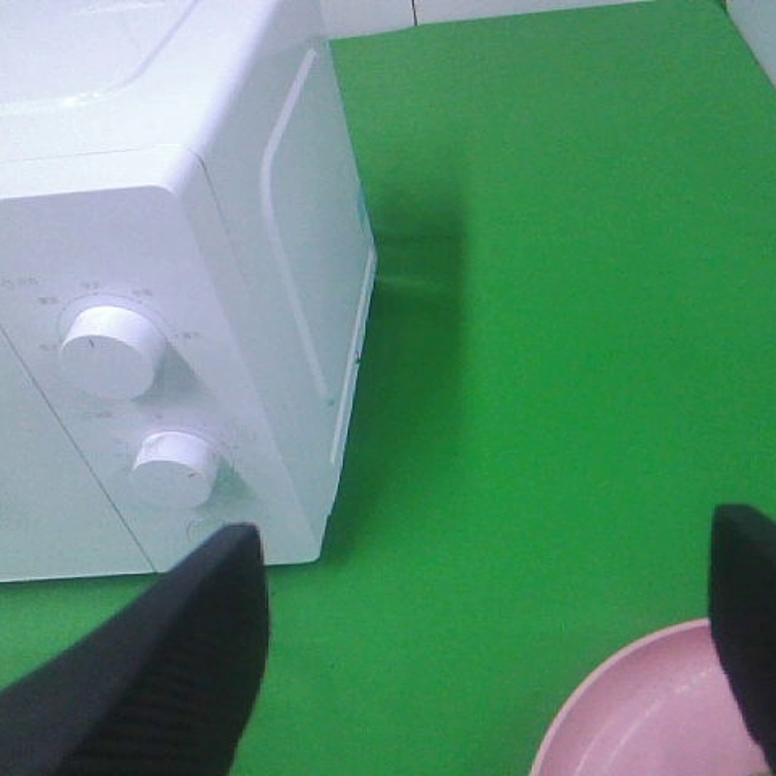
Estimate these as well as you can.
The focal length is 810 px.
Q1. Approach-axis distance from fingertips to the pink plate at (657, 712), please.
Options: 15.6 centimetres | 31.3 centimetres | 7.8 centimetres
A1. 15.6 centimetres

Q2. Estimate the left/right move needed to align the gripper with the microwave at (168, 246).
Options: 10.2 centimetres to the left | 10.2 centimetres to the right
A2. 10.2 centimetres to the left

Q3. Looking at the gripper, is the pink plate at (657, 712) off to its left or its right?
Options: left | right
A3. right

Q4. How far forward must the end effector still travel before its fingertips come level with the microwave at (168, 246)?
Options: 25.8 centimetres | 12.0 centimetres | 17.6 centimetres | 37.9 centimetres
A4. 17.6 centimetres

